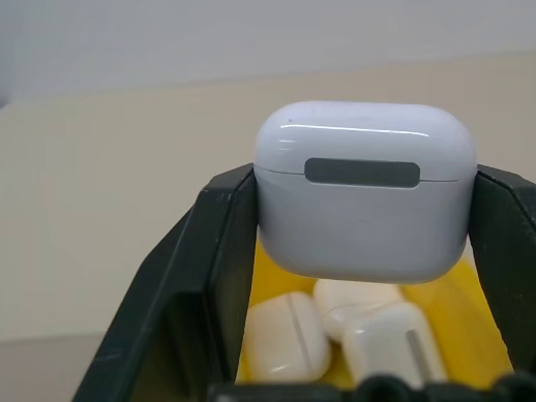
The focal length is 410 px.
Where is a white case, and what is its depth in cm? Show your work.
Location: (366, 184)
Opposite edges: (257, 185), (470, 197)
Size in the image = √((470 - 257)² + (197 - 185)²) = 213 px
Real size ≈ 4.6 cm
Depth = focal length · real size / size in the image = 410 · 4.6 / 213 = 8.9 cm
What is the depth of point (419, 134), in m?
0.083
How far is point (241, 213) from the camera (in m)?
0.082
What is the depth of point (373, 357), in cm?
19.7
